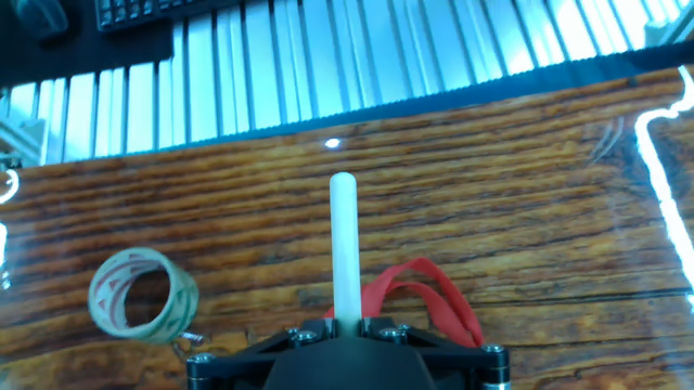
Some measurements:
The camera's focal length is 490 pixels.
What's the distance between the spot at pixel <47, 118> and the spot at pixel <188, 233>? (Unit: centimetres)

Approx. 26.2 centimetres

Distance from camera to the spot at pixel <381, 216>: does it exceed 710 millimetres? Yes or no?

No

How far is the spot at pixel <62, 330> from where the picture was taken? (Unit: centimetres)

Approx. 53.1 centimetres

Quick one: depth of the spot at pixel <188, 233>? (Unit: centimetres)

Approx. 56.4 centimetres

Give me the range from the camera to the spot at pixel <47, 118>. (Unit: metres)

Approx. 0.637 metres

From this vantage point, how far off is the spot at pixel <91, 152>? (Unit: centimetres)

Approx. 61.4 centimetres

